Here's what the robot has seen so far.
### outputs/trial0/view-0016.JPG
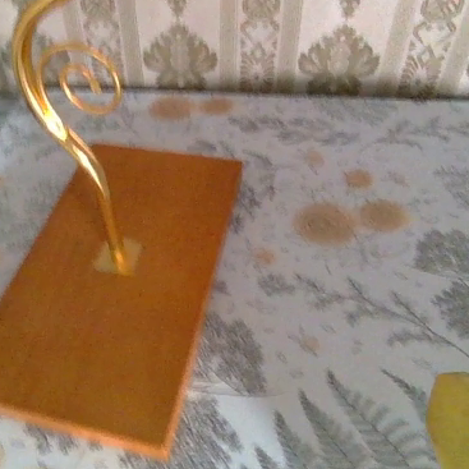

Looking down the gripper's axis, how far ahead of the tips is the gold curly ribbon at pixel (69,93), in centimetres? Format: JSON {"answer_cm": 39.7}
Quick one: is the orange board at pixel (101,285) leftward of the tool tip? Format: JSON {"answer": true}
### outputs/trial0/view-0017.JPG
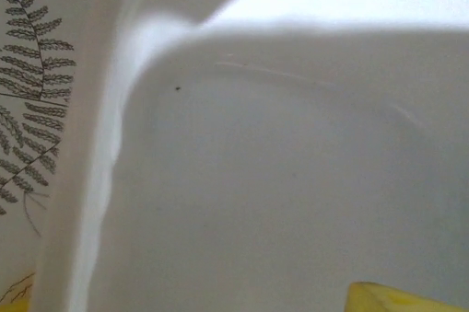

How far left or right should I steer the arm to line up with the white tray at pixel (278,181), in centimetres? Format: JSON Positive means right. {"right_cm": 2.7}
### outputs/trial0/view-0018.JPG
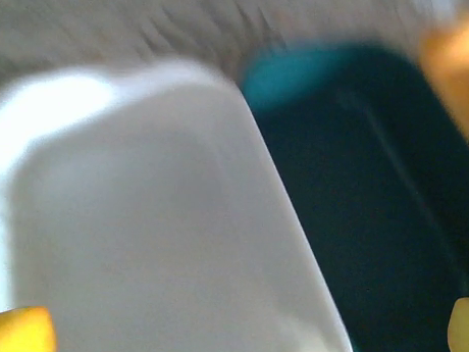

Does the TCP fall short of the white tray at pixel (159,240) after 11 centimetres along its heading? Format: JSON {"answer": true}
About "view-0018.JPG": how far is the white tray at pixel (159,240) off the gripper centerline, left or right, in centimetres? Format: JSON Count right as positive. {"right_cm": -5.9}
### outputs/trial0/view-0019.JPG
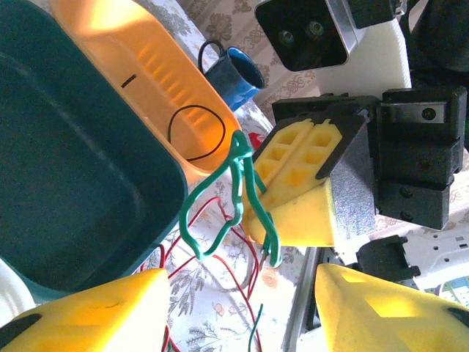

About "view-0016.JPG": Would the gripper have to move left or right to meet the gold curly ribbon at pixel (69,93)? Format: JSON {"answer": "left"}
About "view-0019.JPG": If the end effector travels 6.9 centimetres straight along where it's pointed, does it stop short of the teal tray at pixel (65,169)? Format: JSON {"answer": true}
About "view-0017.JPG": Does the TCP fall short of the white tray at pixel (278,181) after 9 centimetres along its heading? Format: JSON {"answer": false}
